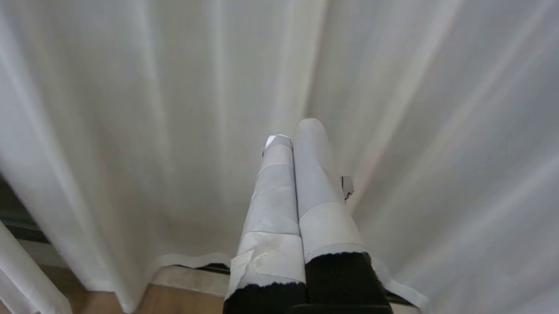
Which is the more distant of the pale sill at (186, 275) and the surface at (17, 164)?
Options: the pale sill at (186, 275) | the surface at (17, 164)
the pale sill at (186, 275)
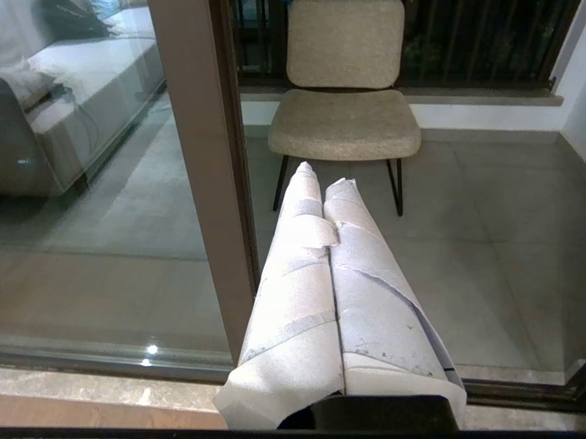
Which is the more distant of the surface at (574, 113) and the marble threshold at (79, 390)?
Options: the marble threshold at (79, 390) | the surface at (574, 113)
the surface at (574, 113)
